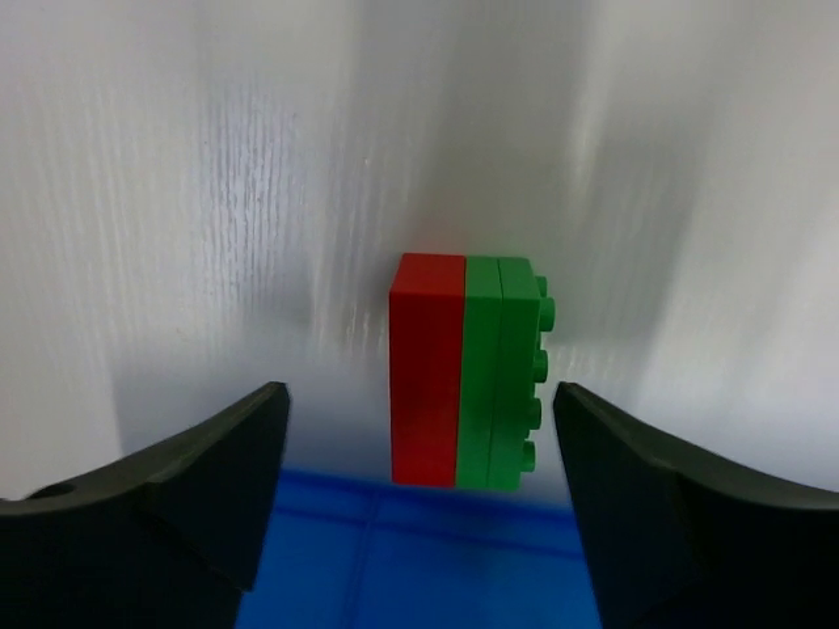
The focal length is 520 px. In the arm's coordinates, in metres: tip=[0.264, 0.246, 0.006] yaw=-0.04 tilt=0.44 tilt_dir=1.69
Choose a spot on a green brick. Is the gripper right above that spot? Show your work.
Green brick: at (481, 315)
Spot straight below the gripper: (419, 395)
Error right in the image ≈ 0.016 m
Error up in the image ≈ 0.030 m
Image right, in the arm's axes = (cos(yaw), sin(yaw)) = (cos(-0.04), sin(-0.04)) = (0.999, -0.040)
Image up, in the arm's axes = (-sin(yaw), cos(yaw)) = (0.040, 0.999)
Move = error right × image right + error up × image up = 0.016 × (0.999, -0.040) + 0.030 × (0.040, 0.999) = (0.017, 0.029) m
New position = tip + move = (0.264, 0.246) + (0.017, 0.029) = (0.281, 0.275) m
Length of the move = √(0.017² + 0.029²) = 0.034 m
Lined up (within 0.02 m)? 0.034 ≥ 0.02, so no
